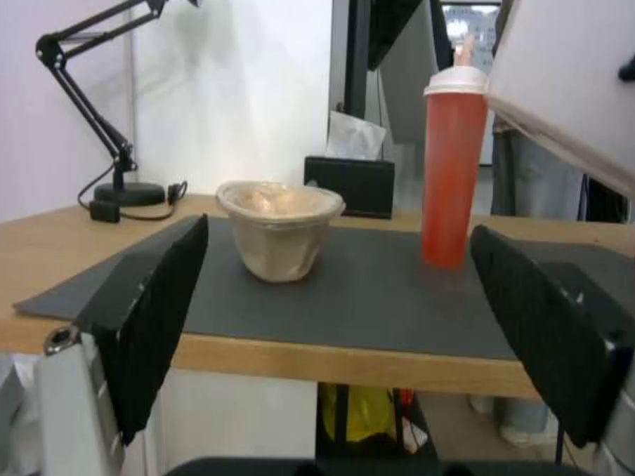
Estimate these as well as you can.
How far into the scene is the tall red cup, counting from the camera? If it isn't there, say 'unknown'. 43.4 cm
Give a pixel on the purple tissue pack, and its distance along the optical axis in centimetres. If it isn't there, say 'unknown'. unknown
